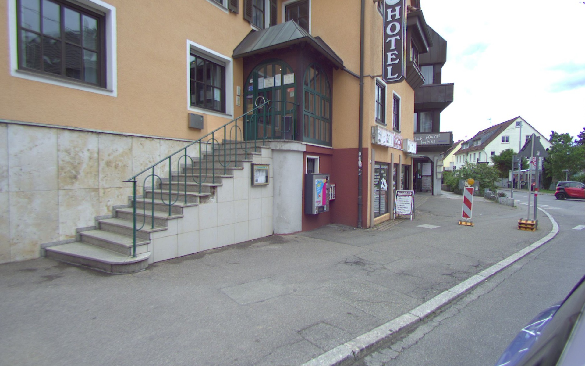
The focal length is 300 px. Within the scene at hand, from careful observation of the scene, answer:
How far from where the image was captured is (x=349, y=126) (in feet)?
29.9

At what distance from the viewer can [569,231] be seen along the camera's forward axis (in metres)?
9.31

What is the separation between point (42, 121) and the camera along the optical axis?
191 inches

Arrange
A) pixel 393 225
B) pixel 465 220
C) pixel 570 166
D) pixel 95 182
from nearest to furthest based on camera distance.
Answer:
pixel 95 182 < pixel 393 225 < pixel 465 220 < pixel 570 166

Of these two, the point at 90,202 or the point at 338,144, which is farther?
the point at 338,144

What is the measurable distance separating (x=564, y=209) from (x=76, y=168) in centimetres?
2129

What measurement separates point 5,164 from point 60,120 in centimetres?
100

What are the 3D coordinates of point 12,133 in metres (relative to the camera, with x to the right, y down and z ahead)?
(-4.19, -0.67, 4.59)

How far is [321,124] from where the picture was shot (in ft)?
31.5

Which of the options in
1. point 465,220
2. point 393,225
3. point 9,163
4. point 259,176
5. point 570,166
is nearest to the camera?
point 9,163

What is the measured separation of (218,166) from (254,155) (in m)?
0.87

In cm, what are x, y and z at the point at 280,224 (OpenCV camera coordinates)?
(-19, 105, 735)

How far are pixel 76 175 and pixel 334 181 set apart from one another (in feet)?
21.2

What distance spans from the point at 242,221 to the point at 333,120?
177 inches

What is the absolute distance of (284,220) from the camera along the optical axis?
7351mm

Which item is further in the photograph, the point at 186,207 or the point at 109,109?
the point at 109,109

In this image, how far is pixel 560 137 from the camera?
36.4m

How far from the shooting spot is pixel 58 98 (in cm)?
500

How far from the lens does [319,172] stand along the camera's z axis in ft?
26.2

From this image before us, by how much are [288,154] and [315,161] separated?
1556mm

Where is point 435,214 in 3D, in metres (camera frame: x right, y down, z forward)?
(6.22, 1.41, 12.83)

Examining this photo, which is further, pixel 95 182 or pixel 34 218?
pixel 95 182

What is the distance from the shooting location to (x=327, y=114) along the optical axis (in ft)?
31.0
